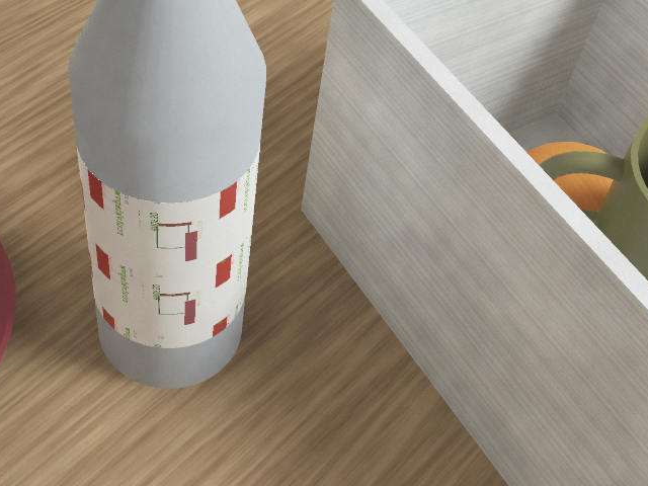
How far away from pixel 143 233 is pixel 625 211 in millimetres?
208

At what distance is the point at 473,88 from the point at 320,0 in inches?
6.91

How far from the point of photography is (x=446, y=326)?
1.618ft

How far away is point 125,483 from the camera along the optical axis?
1.562 feet

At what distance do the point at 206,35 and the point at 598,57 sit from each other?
334 millimetres

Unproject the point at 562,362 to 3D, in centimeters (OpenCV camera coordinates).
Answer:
(9.9, 5.0, 42.0)

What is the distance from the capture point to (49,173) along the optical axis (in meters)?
0.585

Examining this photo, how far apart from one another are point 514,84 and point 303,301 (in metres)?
0.186

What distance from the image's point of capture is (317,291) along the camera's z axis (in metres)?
0.557

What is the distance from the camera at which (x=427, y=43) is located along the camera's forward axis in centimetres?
52.0

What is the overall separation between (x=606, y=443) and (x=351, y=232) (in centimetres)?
18.6

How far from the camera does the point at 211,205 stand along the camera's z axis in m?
0.400

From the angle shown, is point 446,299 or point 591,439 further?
point 446,299

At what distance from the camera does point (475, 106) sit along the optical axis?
414 mm

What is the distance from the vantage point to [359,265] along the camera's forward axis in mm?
551

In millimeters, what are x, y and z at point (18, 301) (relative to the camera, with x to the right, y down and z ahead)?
(-163, 31, 530)

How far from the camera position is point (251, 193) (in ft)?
1.401

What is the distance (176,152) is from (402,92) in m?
0.124

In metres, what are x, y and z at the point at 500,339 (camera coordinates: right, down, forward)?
(0.080, 0.044, 0.454)

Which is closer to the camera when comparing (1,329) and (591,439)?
(591,439)
